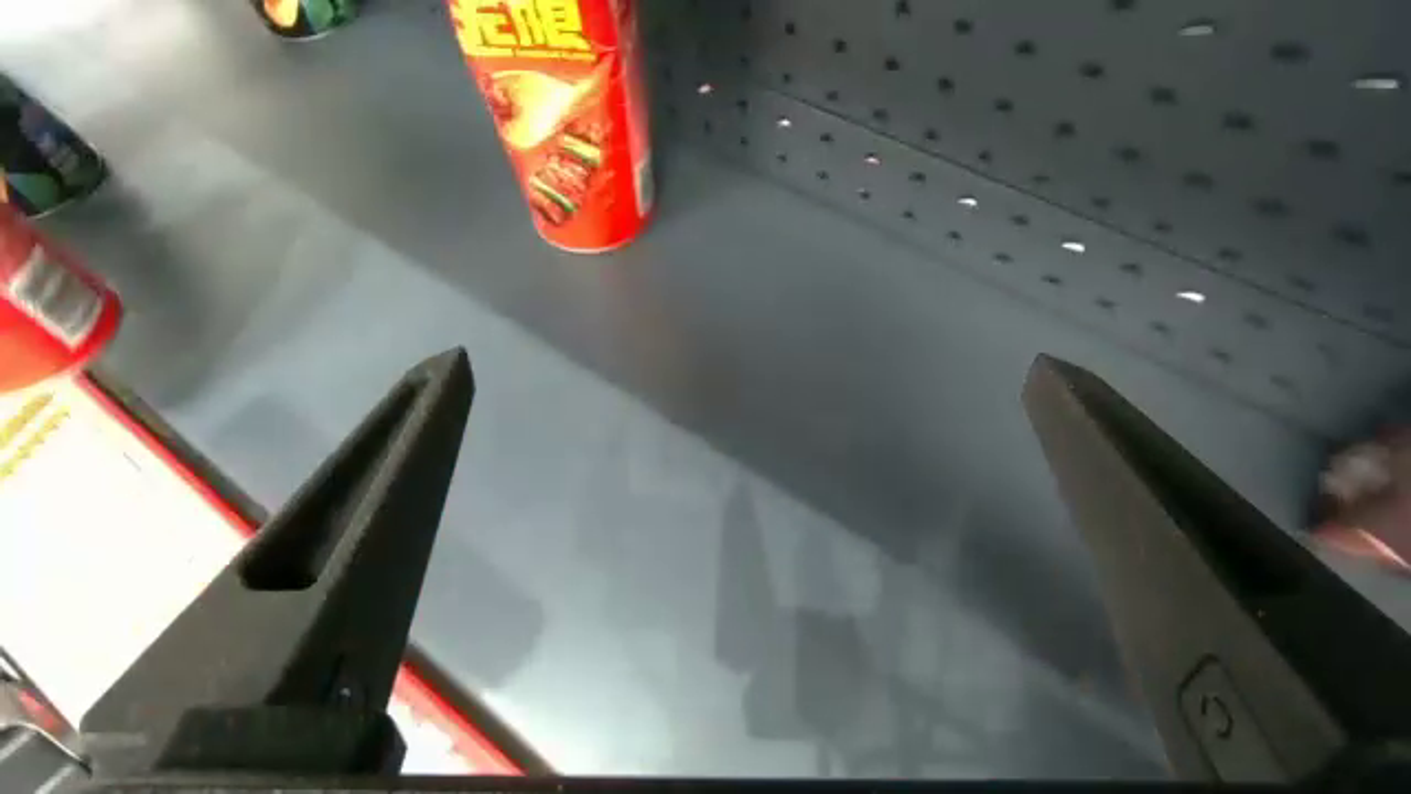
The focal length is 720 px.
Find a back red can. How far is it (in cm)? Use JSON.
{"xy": [552, 47], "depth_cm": 28.4}
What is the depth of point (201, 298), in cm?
38.1
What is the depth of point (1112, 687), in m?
0.279
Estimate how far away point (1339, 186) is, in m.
0.242
